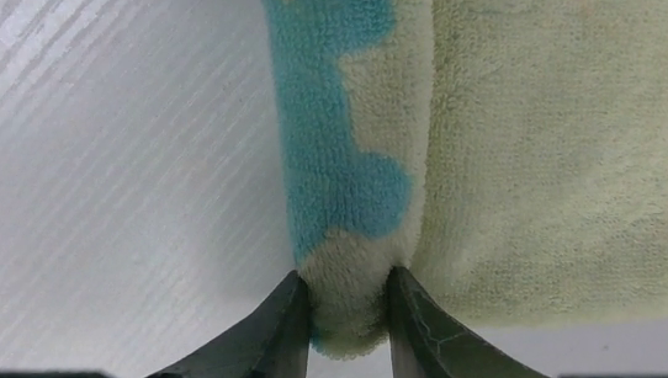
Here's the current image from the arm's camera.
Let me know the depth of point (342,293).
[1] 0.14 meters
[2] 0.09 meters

1

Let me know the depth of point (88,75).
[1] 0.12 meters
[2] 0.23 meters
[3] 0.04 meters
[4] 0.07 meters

1

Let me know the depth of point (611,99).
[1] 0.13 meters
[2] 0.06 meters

1

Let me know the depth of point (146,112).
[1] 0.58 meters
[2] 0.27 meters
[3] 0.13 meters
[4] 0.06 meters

3

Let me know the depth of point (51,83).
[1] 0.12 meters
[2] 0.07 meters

1

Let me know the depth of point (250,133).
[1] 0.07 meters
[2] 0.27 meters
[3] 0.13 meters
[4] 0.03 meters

3

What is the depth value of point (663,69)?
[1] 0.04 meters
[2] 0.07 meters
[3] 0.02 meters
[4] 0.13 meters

4

